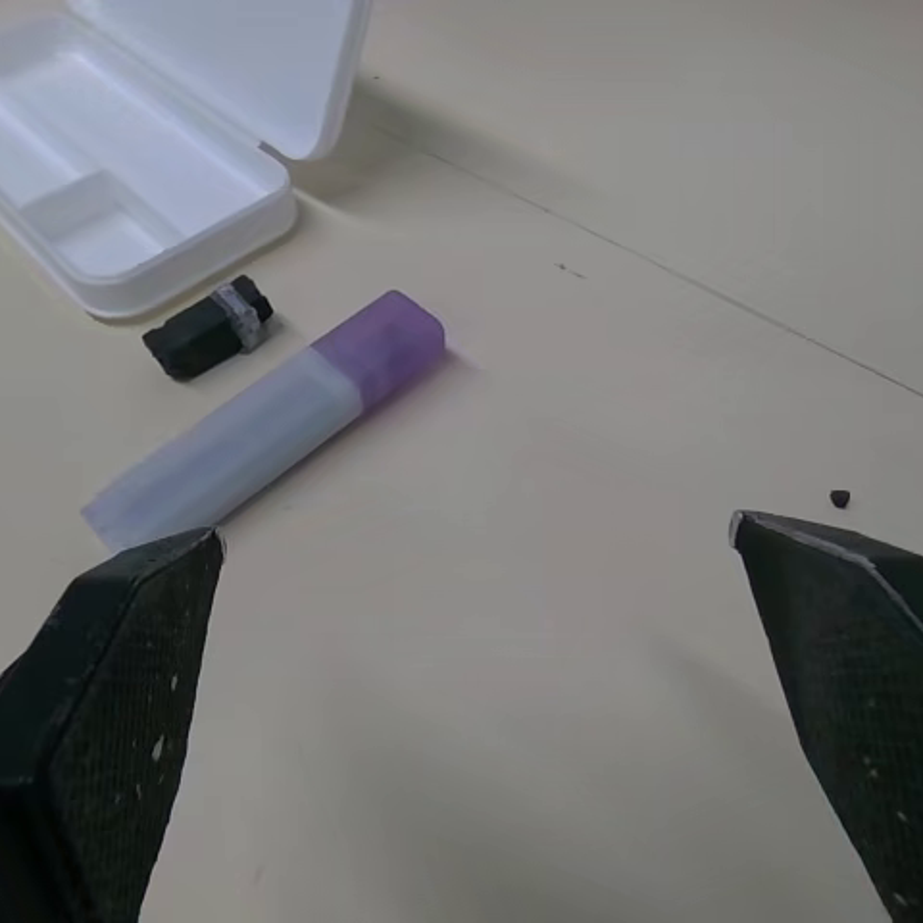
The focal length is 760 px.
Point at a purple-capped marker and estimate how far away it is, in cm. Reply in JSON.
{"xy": [266, 414], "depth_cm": 21.7}
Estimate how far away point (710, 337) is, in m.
0.26
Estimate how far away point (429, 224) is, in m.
0.29
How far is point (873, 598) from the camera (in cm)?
7.2
